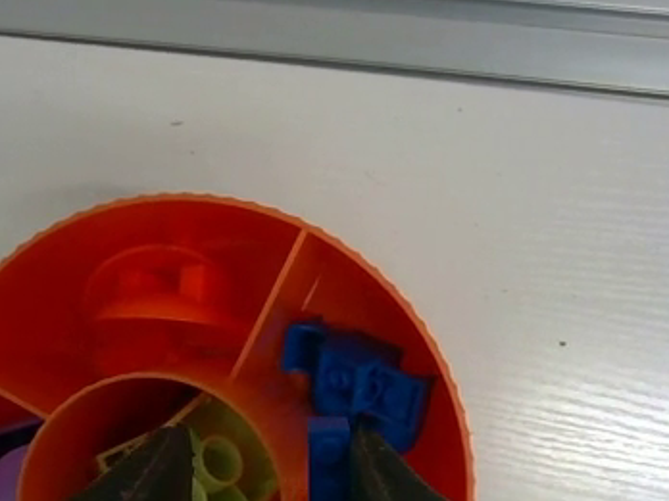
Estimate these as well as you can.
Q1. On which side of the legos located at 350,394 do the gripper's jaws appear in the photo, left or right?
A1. left

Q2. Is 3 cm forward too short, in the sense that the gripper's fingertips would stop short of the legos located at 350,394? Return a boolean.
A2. True

